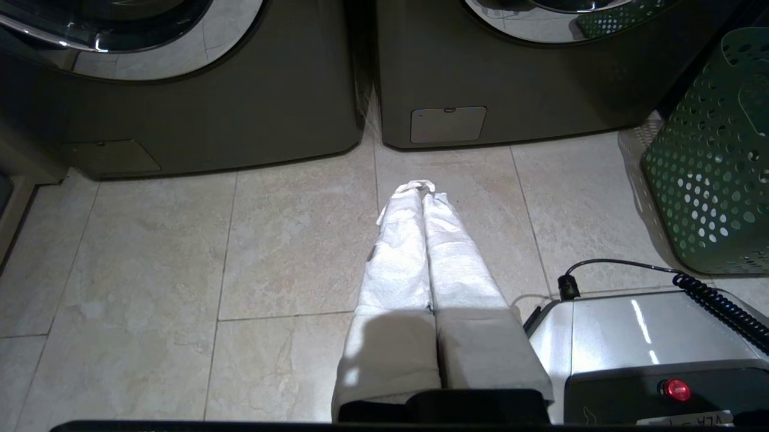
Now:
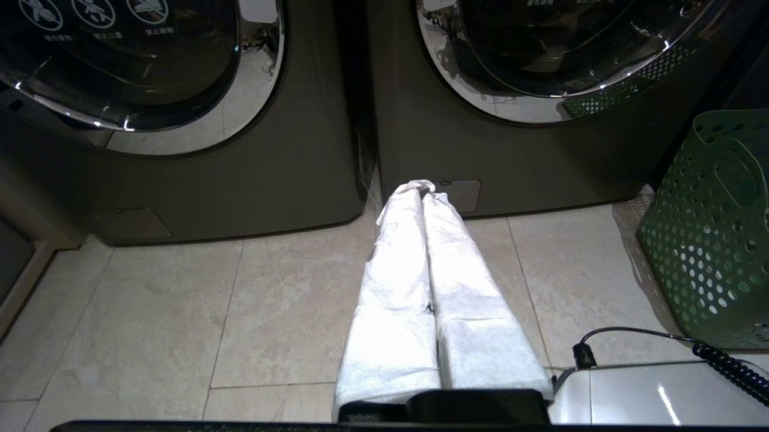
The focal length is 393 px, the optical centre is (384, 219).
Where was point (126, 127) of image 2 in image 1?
[98, 48]
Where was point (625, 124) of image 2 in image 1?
[645, 44]
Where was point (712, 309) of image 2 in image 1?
[712, 238]
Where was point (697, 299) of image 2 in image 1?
[698, 228]
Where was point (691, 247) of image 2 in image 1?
[698, 177]
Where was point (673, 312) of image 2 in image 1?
[670, 241]
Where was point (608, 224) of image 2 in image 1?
[613, 152]
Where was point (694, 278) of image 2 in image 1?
[698, 208]
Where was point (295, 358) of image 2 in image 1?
[300, 290]
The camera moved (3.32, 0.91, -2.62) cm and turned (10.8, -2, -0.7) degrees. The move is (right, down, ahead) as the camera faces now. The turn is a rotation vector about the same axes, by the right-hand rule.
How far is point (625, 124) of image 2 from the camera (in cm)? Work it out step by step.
Same point in image 1: (645, 44)
Lens distortion: small
With the camera's turn undone = (645, 44) rotated by (-10.8, 2, 0.7) degrees = (650, 127)
Disparity in x = 650 - 625 = 25 px
Pixels from centre = 650 - 384 = 266 px
Depth = (focal length * move right - pixels from centre * move ahead) / disparity = (393 * 3.32 - 266 * (-2.62)) / 25 = (1304.76 - (-696.92)) / 25 = 2001.68 / 25 = 80.1 cm
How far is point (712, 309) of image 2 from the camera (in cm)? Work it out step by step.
Same point in image 1: (712, 238)
Lens distortion: small
With the camera's turn undone = (712, 238) rotated by (-10.8, 2, 0.7) degrees = (745, 320)
Disparity in x = 745 - 712 = 33 px
Pixels from centre = 745 - 384 = 361 px
Depth = (focal length * move right - pixels from centre * move ahead) / disparity = (393 * 3.32 - 361 * (-2.62)) / 33 = (1304.76 - (-945.82)) / 33 = 2250.58 / 33 = 68.2 cm
